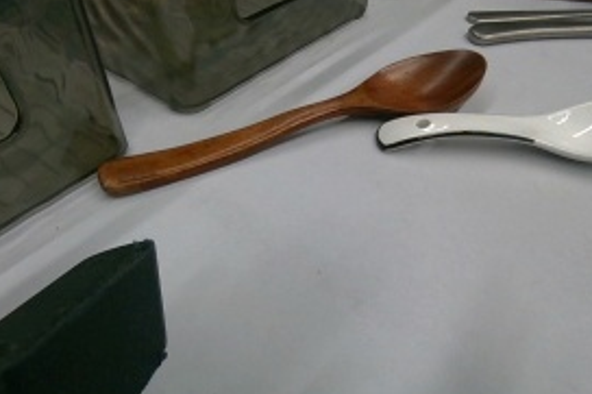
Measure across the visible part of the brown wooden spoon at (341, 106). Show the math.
Actual size ≈ 17.7 cm
Edges: (99, 170), (484, 69)
Size in pixels = √((484 - 99)² + (170 - 69)²) = 398 px
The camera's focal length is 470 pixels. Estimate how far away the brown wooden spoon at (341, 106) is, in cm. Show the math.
Distance = focal length · actual size / size in pixels = 470 · 17.7 / 398 = 20.9 cm
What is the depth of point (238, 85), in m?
0.232
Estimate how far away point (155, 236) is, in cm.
16.9
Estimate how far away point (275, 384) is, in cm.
13.8
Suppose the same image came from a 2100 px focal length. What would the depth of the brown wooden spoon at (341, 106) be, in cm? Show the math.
Distance = focal length · actual size / size in pixels = 2100 · 17.7 / 398 = 93.4 cm
